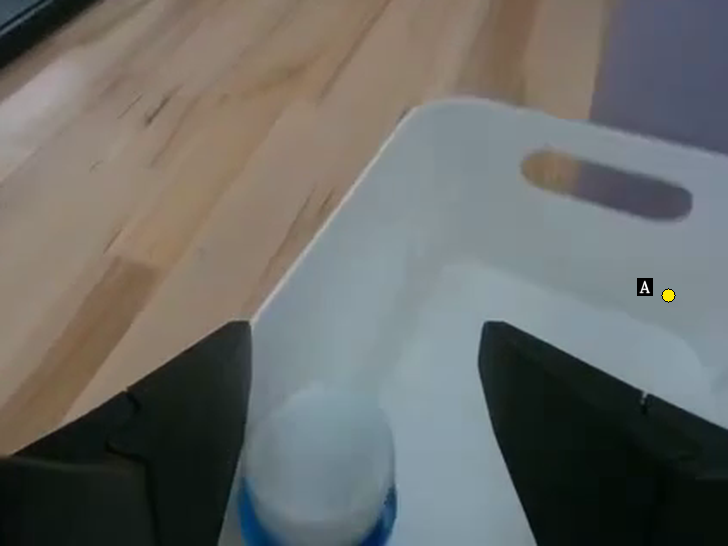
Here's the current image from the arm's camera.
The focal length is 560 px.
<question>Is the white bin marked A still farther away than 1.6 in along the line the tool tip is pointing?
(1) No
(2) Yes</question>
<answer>2</answer>
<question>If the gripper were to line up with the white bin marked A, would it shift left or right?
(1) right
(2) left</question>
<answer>1</answer>
